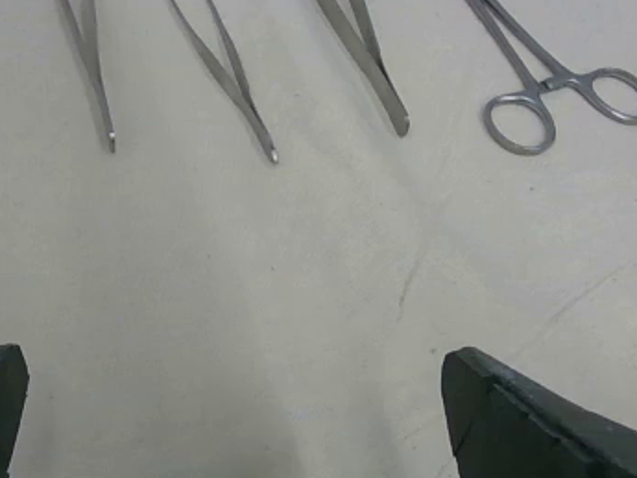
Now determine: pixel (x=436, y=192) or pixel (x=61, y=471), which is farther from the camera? pixel (x=436, y=192)
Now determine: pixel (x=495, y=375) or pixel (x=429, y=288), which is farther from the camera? pixel (x=429, y=288)
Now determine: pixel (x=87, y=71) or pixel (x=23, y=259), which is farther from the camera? pixel (x=87, y=71)
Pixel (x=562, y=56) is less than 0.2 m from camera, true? no
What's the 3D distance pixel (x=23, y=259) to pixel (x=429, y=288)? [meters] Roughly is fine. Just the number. 0.13
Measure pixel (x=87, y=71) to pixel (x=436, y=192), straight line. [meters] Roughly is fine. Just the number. 0.14
